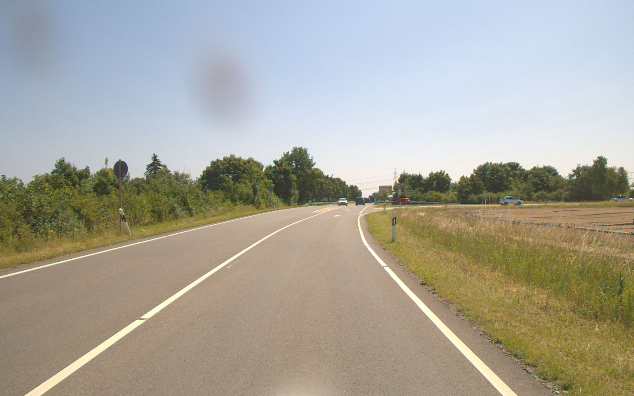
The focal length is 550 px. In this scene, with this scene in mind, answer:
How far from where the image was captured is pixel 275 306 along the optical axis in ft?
25.7

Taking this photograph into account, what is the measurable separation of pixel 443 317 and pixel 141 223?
2483cm

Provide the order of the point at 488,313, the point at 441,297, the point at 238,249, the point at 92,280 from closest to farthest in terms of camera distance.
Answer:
the point at 488,313 → the point at 441,297 → the point at 92,280 → the point at 238,249

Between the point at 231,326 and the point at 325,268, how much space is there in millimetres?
5751

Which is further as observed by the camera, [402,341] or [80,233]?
[80,233]

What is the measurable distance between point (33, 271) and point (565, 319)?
9.61 meters

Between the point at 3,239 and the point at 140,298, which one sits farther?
the point at 3,239

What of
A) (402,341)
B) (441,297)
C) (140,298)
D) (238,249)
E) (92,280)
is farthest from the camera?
(238,249)

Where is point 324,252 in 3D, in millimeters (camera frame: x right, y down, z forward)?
(223, 1461, 15384)

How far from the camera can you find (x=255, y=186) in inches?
2842

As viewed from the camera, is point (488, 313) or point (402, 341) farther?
point (488, 313)

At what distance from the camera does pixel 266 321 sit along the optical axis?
6861 mm

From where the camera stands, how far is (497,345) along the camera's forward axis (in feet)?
18.8

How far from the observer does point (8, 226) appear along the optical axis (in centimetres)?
1669

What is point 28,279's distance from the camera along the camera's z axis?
10110mm

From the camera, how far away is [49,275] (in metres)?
10.3

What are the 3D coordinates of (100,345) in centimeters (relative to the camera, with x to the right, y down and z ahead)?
(-220, 143, 565)

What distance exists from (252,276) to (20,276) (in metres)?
4.23

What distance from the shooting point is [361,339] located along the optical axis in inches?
239

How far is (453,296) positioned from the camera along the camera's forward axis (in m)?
8.79

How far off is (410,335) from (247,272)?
5.64 metres

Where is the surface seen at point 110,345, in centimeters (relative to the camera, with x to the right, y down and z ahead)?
(-211, 144, 570)

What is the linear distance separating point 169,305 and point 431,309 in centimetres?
367
